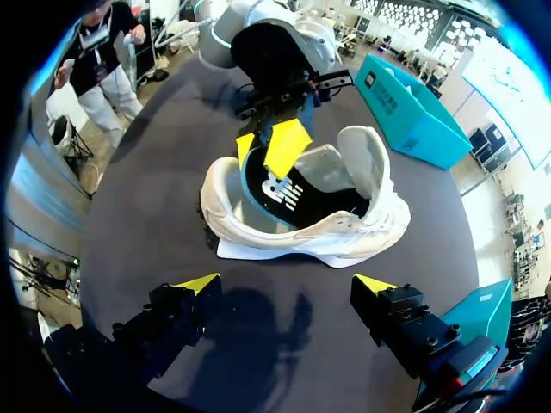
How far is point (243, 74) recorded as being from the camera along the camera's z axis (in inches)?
16.16

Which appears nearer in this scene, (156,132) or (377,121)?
(156,132)

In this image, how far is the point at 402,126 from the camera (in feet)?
1.080

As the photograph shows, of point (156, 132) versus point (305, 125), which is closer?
point (305, 125)

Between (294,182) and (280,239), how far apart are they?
0.179 ft

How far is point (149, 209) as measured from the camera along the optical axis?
8.54 inches

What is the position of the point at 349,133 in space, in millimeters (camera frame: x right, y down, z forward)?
(53, -67, 140)

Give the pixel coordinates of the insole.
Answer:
(289, 193)

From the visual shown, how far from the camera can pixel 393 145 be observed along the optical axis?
0.369 m

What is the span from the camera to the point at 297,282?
221mm

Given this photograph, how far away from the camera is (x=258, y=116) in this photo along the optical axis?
0.522 ft

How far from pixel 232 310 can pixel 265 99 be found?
24.4 cm

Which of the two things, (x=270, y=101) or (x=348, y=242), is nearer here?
(x=270, y=101)

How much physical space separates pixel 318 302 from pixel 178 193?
0.829 ft

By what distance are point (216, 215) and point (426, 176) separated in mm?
500

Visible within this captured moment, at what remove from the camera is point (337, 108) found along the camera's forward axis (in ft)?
1.318

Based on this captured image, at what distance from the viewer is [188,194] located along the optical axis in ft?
0.785

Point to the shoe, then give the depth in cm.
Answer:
(301, 245), 16.2 cm

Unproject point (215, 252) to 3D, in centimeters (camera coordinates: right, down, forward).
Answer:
(-9.3, 5.3, 21.6)
